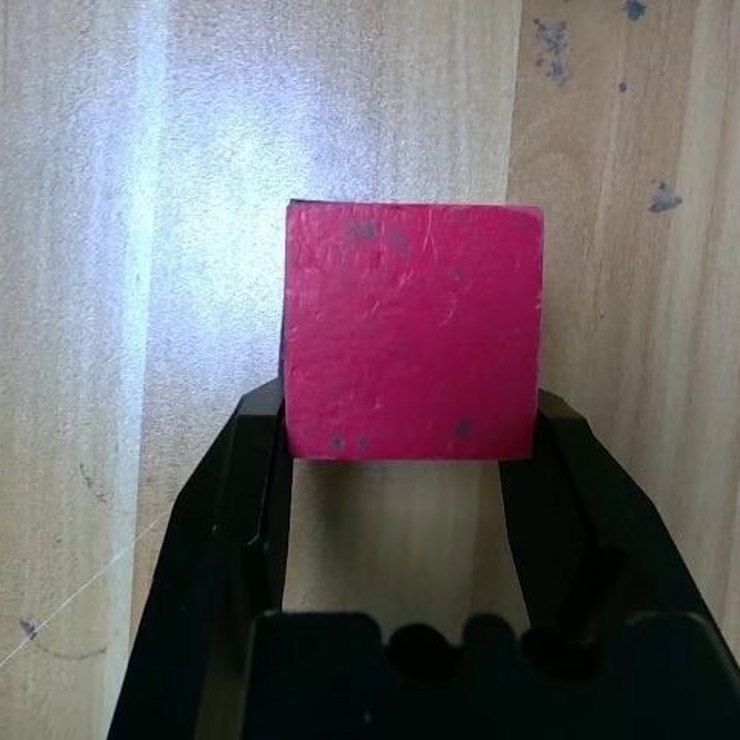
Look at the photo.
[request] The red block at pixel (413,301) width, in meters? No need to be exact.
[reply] 0.04 meters
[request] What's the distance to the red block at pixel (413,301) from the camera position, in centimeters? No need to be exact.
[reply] 10 centimeters
